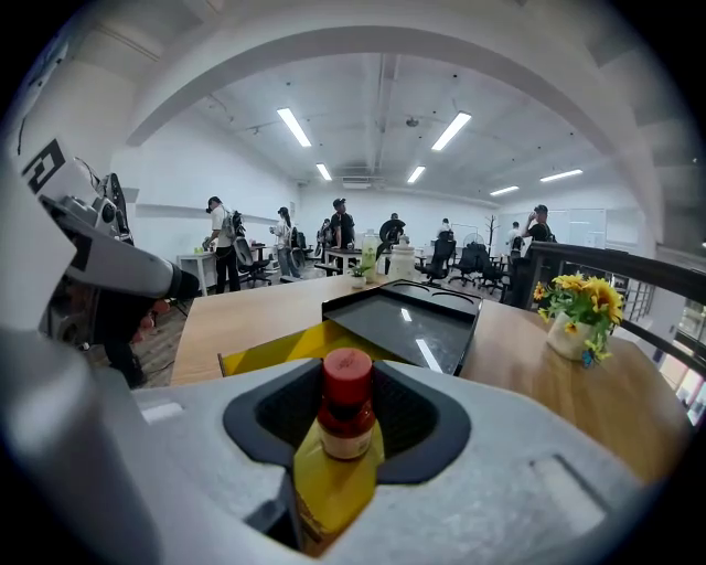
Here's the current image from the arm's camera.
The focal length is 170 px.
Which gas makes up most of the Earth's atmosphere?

Nitrogen

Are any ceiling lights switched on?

Yes, several are on.

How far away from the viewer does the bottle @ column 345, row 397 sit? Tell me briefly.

0.08 m from the camera.

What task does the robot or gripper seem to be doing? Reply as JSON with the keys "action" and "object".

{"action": "gripping", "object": "small bottle with a red cap"}

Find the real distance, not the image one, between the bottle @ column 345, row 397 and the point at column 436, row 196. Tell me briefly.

6.18 m

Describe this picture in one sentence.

A fisheye view from a gripper shows a small red-capped bottle between its dark jaws, with a wooden table holding a black tray and a pot of yellow flowers, and several people in a white room behind.

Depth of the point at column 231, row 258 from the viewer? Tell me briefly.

2.08 m or so.

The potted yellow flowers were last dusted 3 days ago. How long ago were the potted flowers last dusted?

3 days ago

